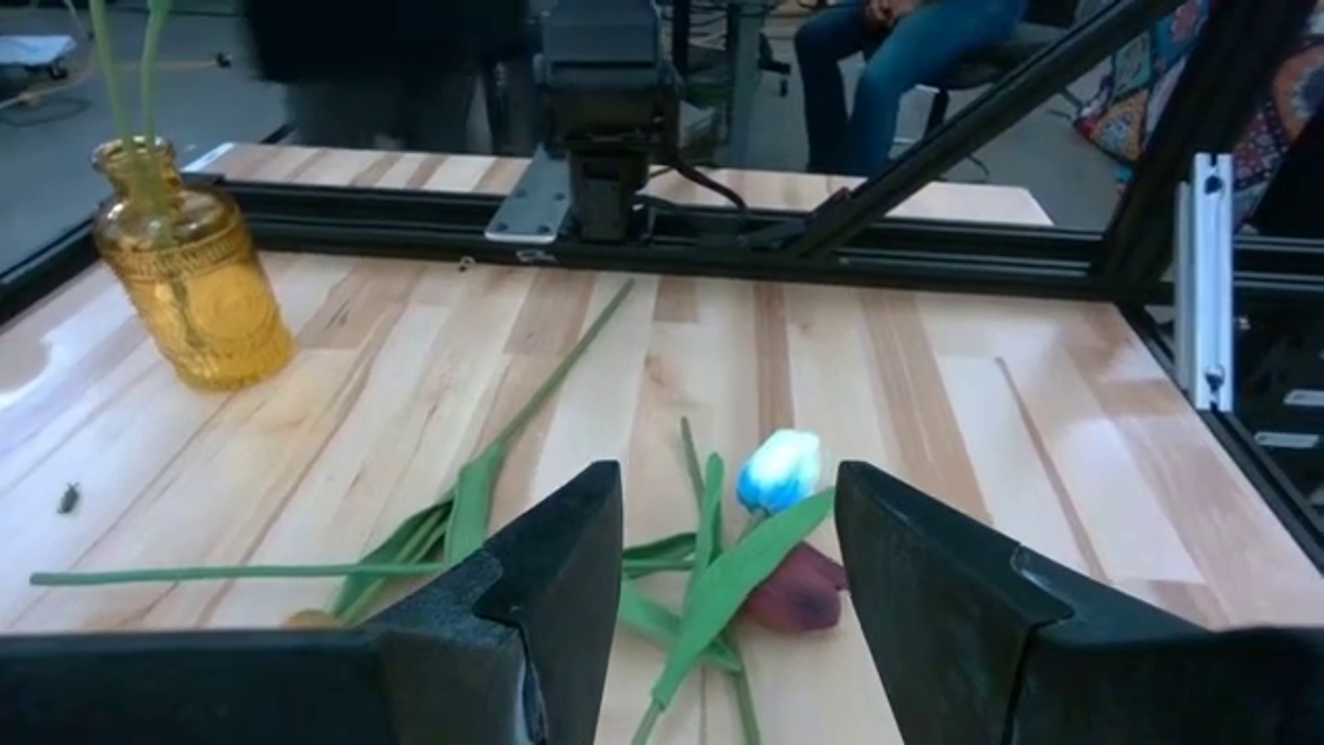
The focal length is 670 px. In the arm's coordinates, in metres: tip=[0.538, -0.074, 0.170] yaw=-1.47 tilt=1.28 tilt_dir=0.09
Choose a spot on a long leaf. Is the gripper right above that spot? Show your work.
Long leaf: at (729, 580)
Spot straight below the gripper: below the image
Offset right in the image ≈ 0.016 m
Offset up in the image ≈ 0.080 m
Image right, in the arm's axes = (cos(yaw), sin(yaw)) = (cos(-1.47), sin(-1.47)) = (0.101, -0.995)
Image up, in the arm's axes = (-sin(yaw), cos(yaw)) = (0.995, 0.101)
Move = offset right * image right + offset up * image up = 0.016 * (0.101, -0.995) + 0.080 * (0.995, 0.101) = (0.081, -0.008) m
Target = tip + move = (0.538, -0.074) + (0.081, -0.008) = (0.619, -0.082) m
Distance to move = sqrt(0.081^2 + (-0.008)^2) = 0.081 m
Lined up (within 0.02 m)? 0.081 >= 0.02, so no
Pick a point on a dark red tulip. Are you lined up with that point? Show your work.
Dark red tulip: at (793, 603)
Spot straight below the gripper: below the image
Offset right in the image ≈ 0.042 m
Offset up in the image ≈ 0.079 m
Image right, in the arm's axes = (cos(yaw), sin(yaw)) = (cos(-1.47), sin(-1.47)) = (0.101, -0.995)
Image up, in the arm's axes = (-sin(yaw), cos(yaw)) = (0.995, 0.101)
Move = offset right * image right + offset up * image up = 0.042 * (0.101, -0.995) + 0.079 * (0.995, 0.101) = (0.083, -0.034) m
Target = tip + move = (0.538, -0.074) + (0.083, -0.034) = (0.621, -0.108) m
Distance to move = sqrt(0.083^2 + (-0.034)^2) = 0.090 m
Lined up (within 0.02 m)? 0.090 >= 0.02, so no
